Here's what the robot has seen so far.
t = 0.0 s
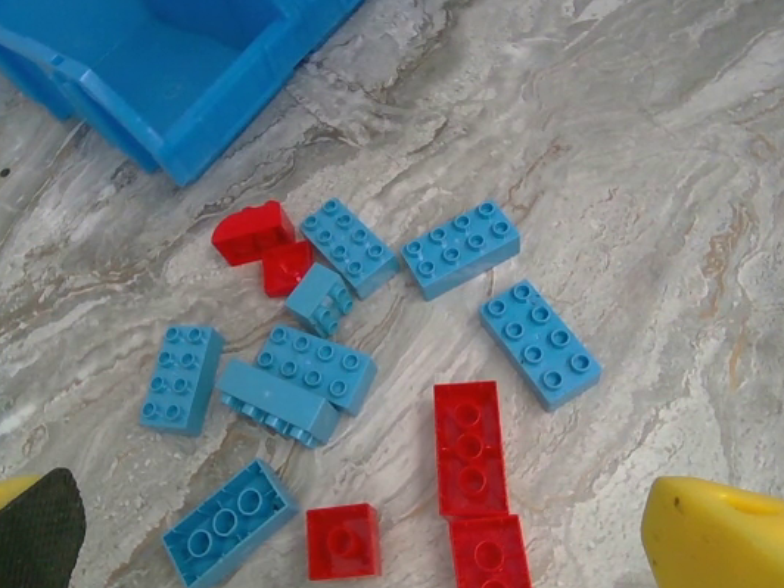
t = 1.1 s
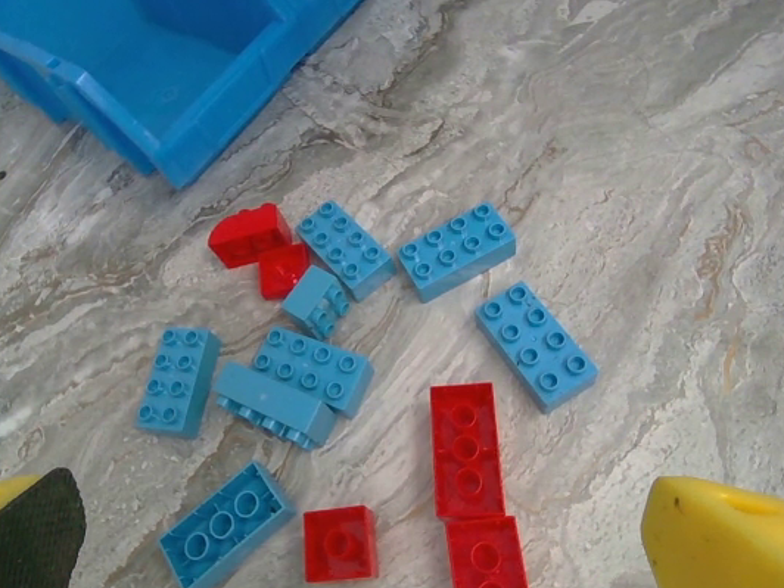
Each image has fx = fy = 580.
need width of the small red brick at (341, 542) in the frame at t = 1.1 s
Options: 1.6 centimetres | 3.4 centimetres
3.4 centimetres
